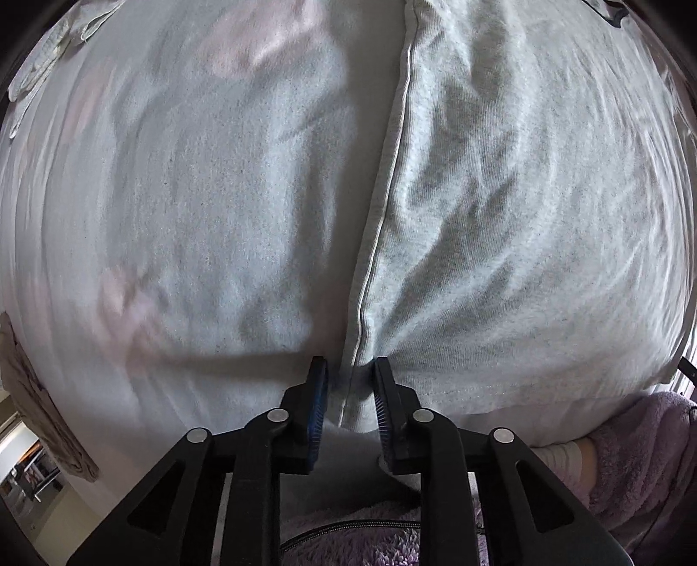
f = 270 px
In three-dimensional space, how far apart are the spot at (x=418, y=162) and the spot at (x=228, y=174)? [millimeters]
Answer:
75 millimeters
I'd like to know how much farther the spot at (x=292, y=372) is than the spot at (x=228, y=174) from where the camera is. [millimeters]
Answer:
24 millimeters
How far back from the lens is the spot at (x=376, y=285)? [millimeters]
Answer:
103 millimeters
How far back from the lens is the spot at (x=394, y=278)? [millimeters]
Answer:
104 millimeters
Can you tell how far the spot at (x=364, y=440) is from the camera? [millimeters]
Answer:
139 millimeters
